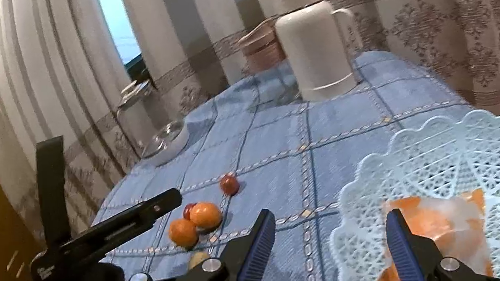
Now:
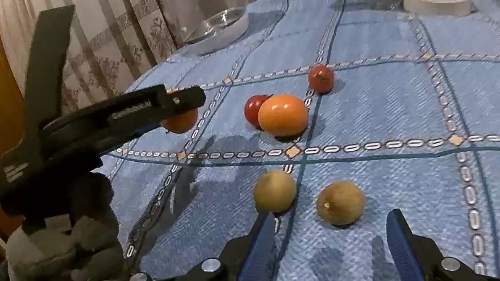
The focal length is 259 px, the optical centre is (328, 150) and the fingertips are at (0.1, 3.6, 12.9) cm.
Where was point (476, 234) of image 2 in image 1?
[310, 275]
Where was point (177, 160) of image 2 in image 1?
[148, 253]
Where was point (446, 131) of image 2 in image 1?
[301, 208]
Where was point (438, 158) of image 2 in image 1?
[293, 229]
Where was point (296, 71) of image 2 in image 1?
[217, 179]
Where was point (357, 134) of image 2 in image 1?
[249, 220]
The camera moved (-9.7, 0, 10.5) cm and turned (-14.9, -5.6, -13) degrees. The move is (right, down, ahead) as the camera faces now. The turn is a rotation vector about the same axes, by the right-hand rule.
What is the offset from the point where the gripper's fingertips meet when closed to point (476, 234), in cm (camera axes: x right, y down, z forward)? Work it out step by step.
Match in image 1: (310, 275)
Lens distortion: too large to triangulate
Estimated depth ≈ 12.4 cm
Right of the camera ≈ 8.5 cm
Down from the camera ≈ 4.8 cm
Offset = (right, down, depth) - fingertips = (8.5, 4.8, 12.4) - (0.1, 3.6, 12.9) = (8.4, 1.2, -0.5) cm
Between the fingers? no
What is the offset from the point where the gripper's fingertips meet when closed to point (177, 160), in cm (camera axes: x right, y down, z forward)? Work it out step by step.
Match in image 1: (148, 253)
Lens distortion: too large to triangulate
Estimated depth ≈ 23.5 cm
Right of the camera ≈ -15.6 cm
Down from the camera ≈ 1.1 cm
Offset = (right, down, depth) - fingertips = (-15.6, 1.1, 23.5) - (0.1, 3.6, 12.9) = (-15.7, -2.5, 10.6) cm
Between the fingers? no
